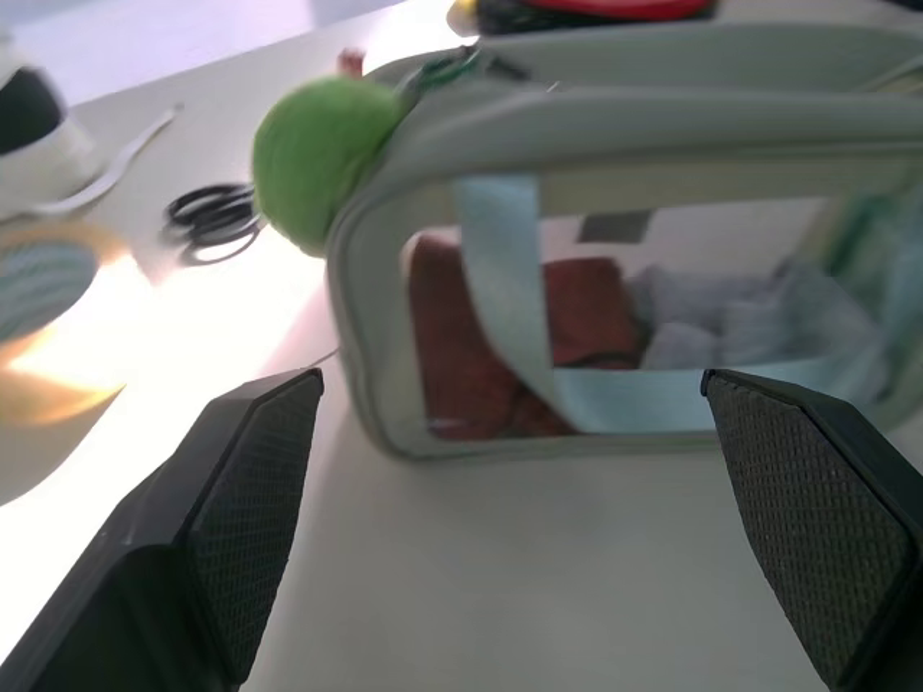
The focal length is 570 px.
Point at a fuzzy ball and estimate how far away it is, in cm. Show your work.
Position in the image: (319, 140)
Opposite edges: (263, 121), (361, 179)
Size in the image = √((361 - 263)² + (179 - 121)²) = 114 px
Real size ≈ 3.4 cm
Depth = focal length × real size / size in the image = 570 × 3.4 / 114 = 17.0 cm
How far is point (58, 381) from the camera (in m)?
0.284
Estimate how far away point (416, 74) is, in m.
0.187
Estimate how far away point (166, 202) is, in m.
0.435
